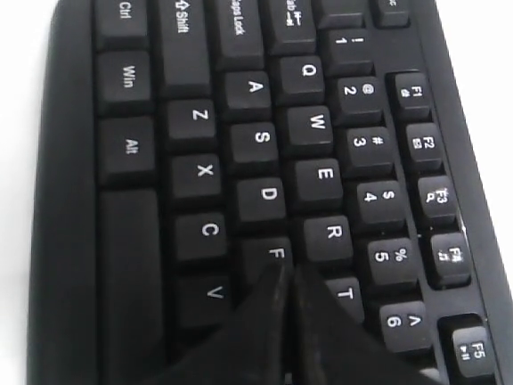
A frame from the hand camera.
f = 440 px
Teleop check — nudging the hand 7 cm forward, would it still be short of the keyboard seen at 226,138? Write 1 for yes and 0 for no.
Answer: 0
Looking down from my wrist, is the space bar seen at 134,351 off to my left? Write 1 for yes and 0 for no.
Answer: 1
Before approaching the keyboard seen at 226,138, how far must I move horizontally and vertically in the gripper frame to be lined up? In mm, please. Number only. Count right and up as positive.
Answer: -20, 42
